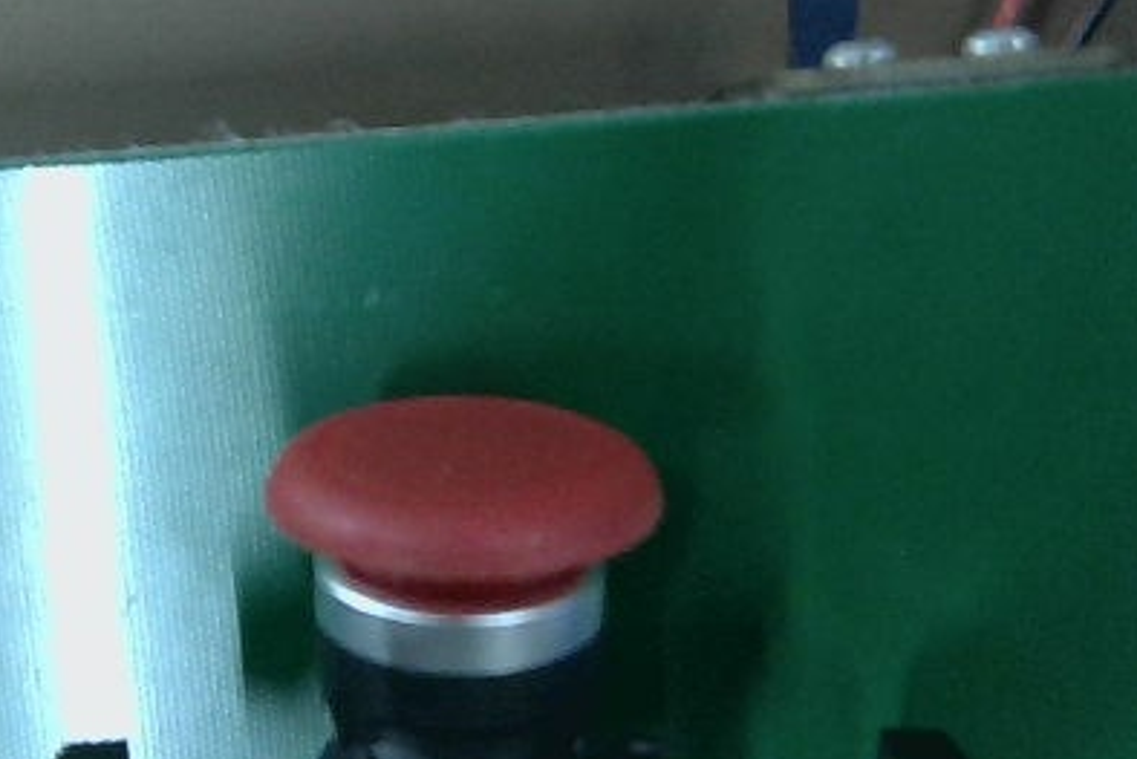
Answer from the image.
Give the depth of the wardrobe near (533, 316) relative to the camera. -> There isn't a wardrobe in this view.
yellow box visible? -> No.
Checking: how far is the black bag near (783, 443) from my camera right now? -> I can't tell, because I don't see any black bag.
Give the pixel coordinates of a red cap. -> (463, 483)
